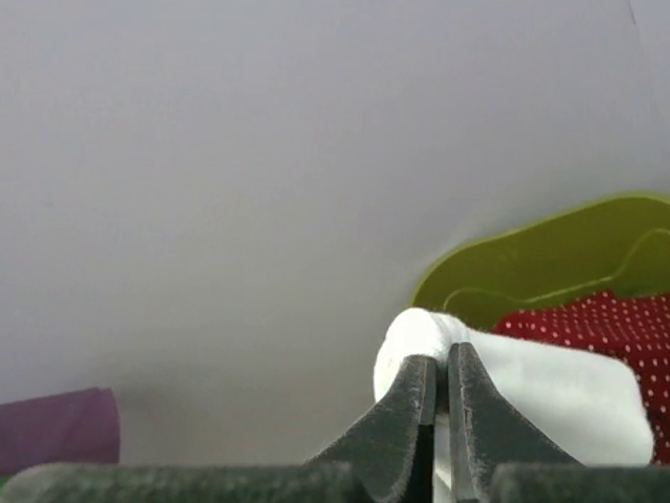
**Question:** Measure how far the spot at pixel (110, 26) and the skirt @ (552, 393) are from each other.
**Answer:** 40 centimetres

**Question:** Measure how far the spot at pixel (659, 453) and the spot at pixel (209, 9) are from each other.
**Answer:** 45 centimetres

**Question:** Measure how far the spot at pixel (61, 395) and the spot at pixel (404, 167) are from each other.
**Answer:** 34 centimetres

